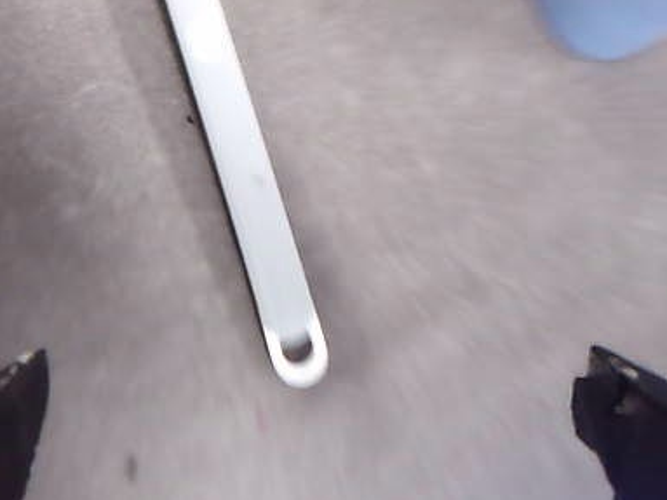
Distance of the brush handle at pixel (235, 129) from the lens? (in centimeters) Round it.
Depth: 28 centimeters.
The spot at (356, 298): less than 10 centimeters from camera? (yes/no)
No.
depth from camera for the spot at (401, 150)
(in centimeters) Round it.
Its depth is about 31 centimeters.
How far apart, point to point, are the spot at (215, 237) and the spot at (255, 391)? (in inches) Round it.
~2 inches
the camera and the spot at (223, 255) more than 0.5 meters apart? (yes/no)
No.
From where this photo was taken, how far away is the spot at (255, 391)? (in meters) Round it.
It's roughly 0.27 meters from the lens.
